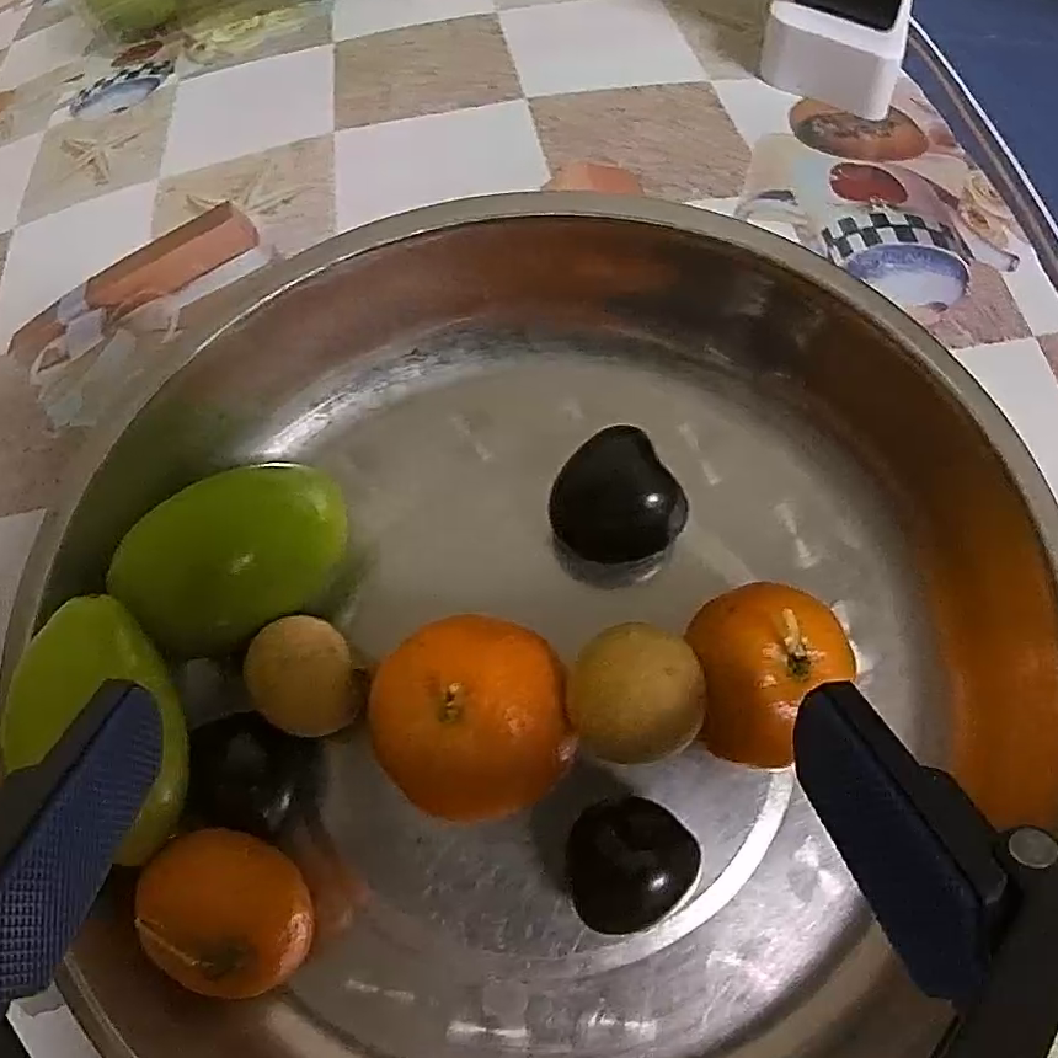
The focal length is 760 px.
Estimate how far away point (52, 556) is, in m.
0.152
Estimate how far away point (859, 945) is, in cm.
12.4
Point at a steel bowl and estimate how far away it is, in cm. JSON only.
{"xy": [473, 1056], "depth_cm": 12.7}
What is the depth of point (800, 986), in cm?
12.4
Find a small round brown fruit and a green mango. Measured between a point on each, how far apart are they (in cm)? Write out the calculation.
Small round brown fruit: at (302, 678), depth: about 14.4 cm
Green mango: at (246, 545), depth: about 15.1 cm
Gap across the image: about 2.9 cm
Depth gap = 15.1 - 14.4 = 0.7 cm
Straight-line distance = sqrt(gap across the image^2 + depth gap^2) = sqrt(2.9^2 + 0.7^2) = 3.0 cm
